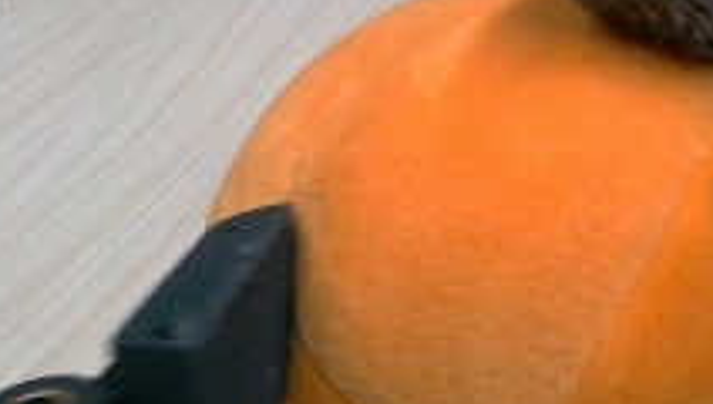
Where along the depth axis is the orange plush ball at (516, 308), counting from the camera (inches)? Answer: About 3.1 in
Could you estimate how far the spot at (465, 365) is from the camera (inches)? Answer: About 3.1 in
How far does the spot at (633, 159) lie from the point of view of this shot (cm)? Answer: About 8.1 cm
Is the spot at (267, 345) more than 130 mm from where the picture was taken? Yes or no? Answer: No
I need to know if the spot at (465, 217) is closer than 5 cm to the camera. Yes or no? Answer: No
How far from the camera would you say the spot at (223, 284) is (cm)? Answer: About 7.6 cm
